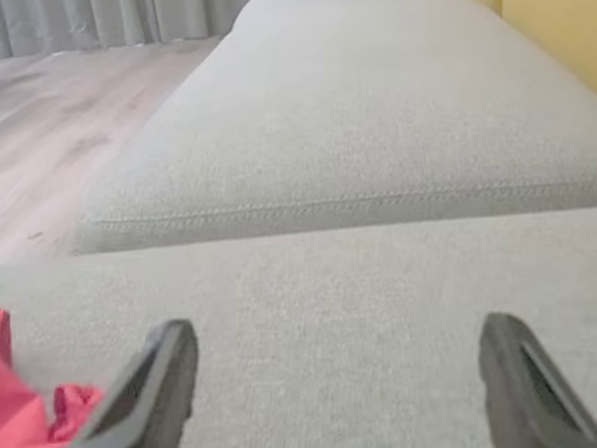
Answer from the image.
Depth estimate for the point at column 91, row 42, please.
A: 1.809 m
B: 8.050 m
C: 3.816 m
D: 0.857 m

C

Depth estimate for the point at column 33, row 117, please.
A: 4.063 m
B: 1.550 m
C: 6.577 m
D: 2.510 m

D

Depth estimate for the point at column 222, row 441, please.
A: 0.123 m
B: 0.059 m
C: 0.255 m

C

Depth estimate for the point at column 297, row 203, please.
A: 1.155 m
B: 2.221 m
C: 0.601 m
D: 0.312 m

C

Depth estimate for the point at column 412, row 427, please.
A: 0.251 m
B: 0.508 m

A

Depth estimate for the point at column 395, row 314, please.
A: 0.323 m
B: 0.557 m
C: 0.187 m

A

